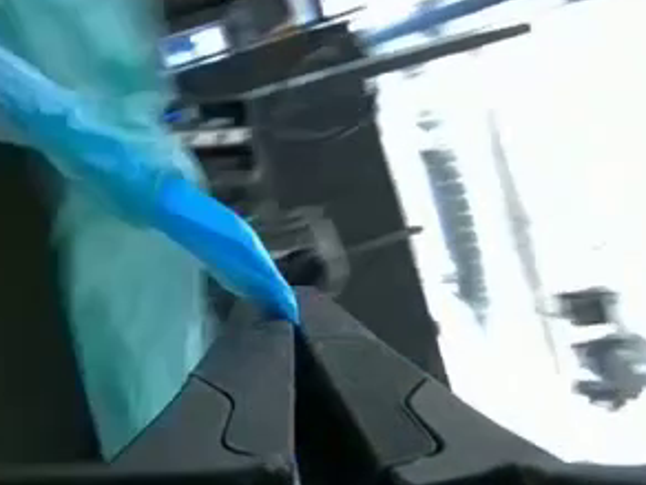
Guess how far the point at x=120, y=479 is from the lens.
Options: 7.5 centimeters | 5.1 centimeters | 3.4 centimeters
3.4 centimeters

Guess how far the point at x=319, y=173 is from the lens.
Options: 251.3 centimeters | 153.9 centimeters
251.3 centimeters

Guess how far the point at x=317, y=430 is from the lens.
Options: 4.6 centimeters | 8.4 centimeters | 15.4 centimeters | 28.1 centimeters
8.4 centimeters

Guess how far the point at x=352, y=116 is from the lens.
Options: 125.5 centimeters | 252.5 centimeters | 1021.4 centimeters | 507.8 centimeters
252.5 centimeters

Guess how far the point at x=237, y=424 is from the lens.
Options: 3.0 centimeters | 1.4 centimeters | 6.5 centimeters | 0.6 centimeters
6.5 centimeters

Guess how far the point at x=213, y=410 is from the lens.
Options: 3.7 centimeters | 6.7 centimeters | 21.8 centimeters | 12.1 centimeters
6.7 centimeters

